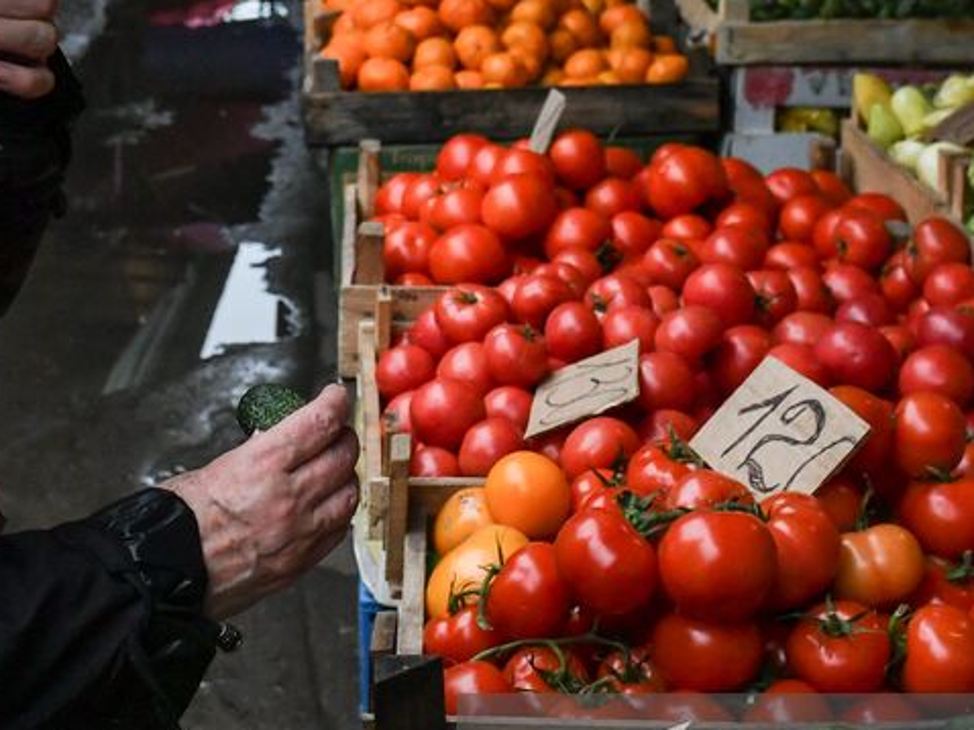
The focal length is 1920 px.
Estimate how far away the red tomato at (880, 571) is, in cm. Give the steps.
Edges: (837, 566), (926, 566)
Real size ≈ 11.8 cm
Size in pixels = 926 - 837 = 89 px
Distance = focal length * real size / size in pixels = 1920 * 11.8 / 89 = 254.6 cm
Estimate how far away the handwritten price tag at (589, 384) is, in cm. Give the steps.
Edges: (528, 412), (640, 368)
Real size ≈ 18.6 cm
Size in pixels = sqrt((640 - 528)^2 + (412 - 368)^2) = 120 px
Distance = focal length * real size / size in pixels = 1920 * 18.6 / 120 = 297.6 cm
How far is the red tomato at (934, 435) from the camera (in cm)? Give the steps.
Edges: (926, 391), (925, 478)
Real size ≈ 13.0 cm
Size in pixels = sqrt((926 - 925)^2 + (478 - 391)^2) = 87 px
Distance = focal length * real size / size in pixels = 1920 * 13.0 / 87 = 286.9 cm
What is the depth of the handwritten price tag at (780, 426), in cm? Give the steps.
Edges: (820, 385), (741, 483)
Real size ≈ 17.4 cm
Size in pixels = sqrt((820 - 741)^2 + (483 - 385)^2) = 126 px
Distance = focal length * real size / size in pixels = 1920 * 17.4 / 126 = 265.1 cm
